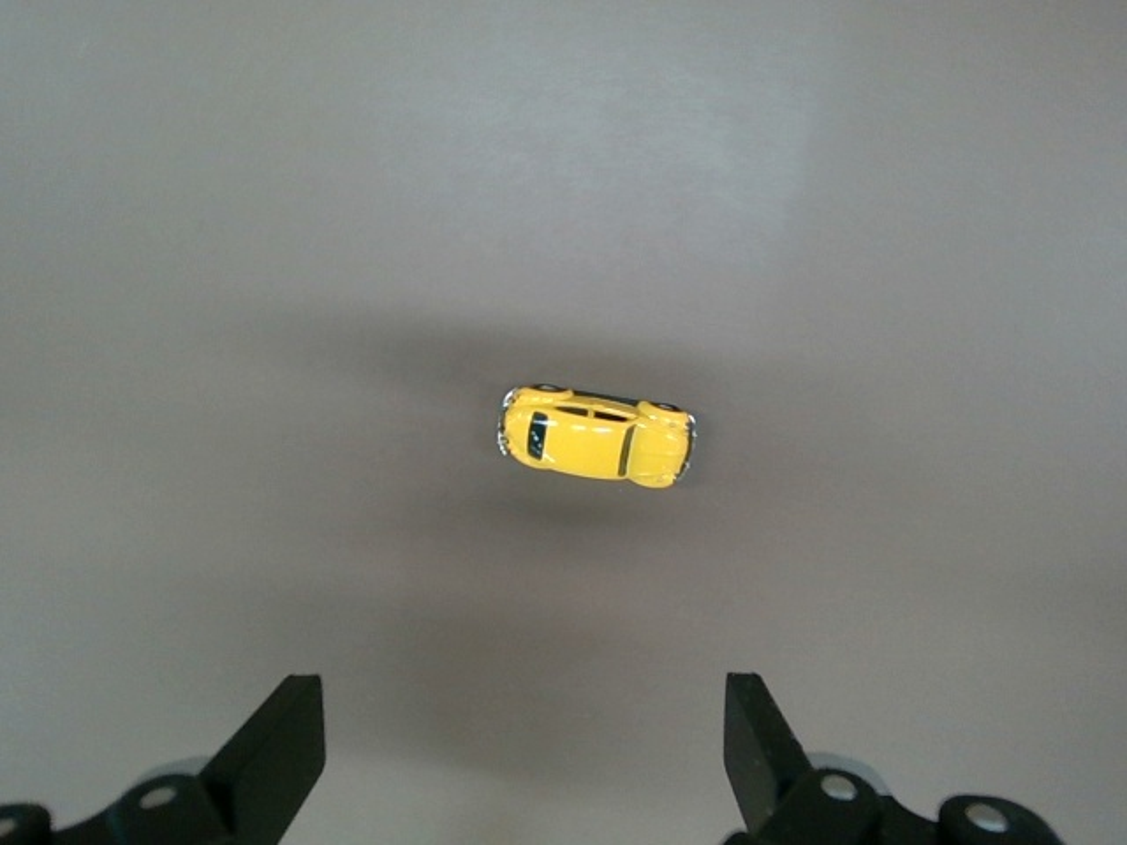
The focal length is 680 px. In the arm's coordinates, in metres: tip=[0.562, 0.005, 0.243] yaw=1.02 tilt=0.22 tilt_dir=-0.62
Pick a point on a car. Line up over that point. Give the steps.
Car: pixel (594, 437)
Spot straight below the gripper: (554, 425)
Error right in the picture ≈ 0.022 m
Error up in the picture ≈ -0.007 m
Picture right, in the arm's axes = (cos(yaw), sin(yaw)) = (cos(1.02), sin(1.02)) = (0.523, 0.852)
Picture up, in the arm's axes = (-sin(yaw), cos(yaw)) = (-0.852, 0.523)
Move = error right × picture right + error up × picture up = 0.022 × (0.523, 0.852) + (-0.007) × (-0.852, 0.523) = (0.017, 0.015) m
Target = tip + move = (0.562, 0.005) + (0.017, 0.015) = (0.579, 0.020) m
Distance to move = √(0.017² + 0.015²) = 0.023 m
Lined up before the move (within 0.02 m)? 0.023 ≥ 0.02, so no
